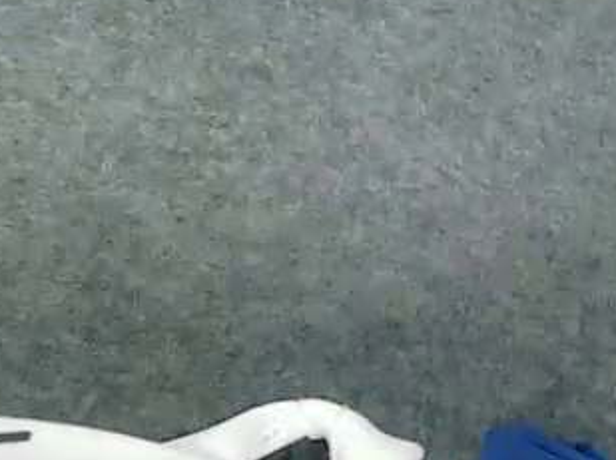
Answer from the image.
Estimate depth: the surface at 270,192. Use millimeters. The surface at 270,192 sits about 384 mm away.
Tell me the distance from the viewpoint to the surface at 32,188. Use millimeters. I'd estimate 369 mm.
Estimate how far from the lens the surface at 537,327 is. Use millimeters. It's about 379 mm away.
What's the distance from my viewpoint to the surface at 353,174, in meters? Its depth is about 0.392 m.
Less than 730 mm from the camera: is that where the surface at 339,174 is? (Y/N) Y.
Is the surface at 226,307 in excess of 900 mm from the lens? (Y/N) N.
